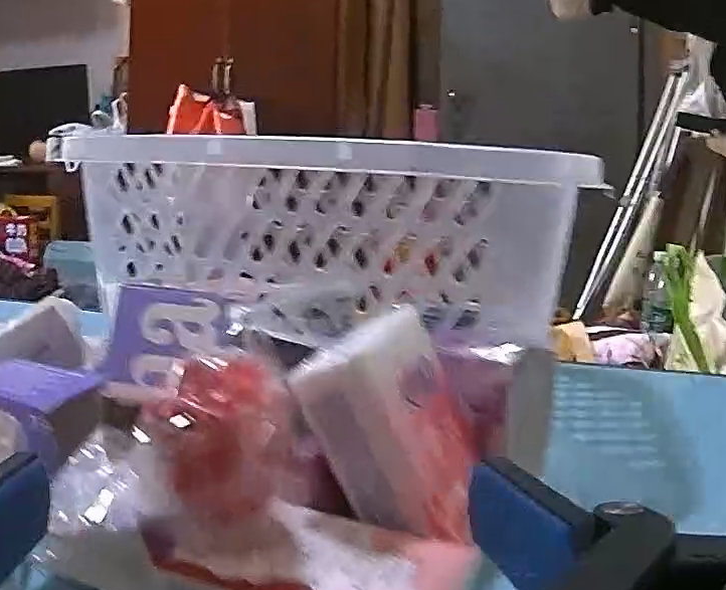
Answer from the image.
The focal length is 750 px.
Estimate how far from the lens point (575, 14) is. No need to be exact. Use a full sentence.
The range from the camera to point (575, 14) is 4 ft.
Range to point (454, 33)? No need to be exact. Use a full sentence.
Seen from the camera, point (454, 33) lies at a depth of 9 ft.
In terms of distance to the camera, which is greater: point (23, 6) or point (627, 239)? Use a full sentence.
Between point (23, 6) and point (627, 239), the one lying at greater depth is point (23, 6).
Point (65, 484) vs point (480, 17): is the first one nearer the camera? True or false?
true
